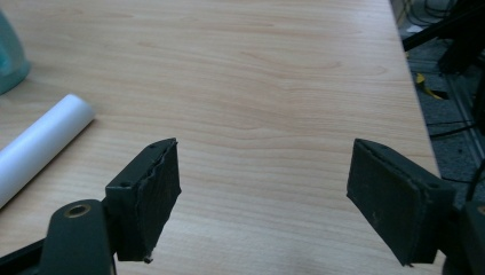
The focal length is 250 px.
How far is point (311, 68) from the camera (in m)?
0.238
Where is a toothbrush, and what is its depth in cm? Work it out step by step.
Position in the image: (40, 144)
Edge pixels: (23, 133), (49, 160)
Size in pixels = sqrt((49 - 23)^2 + (160 - 133)^2) = 37 px
True size: about 2.5 cm
Distance = focal length * true size / size in pixels = 250 * 2.5 / 37 = 16.9 cm
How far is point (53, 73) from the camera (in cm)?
24.8
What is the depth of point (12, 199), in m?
0.168
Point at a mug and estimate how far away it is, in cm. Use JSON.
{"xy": [13, 54], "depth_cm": 20.9}
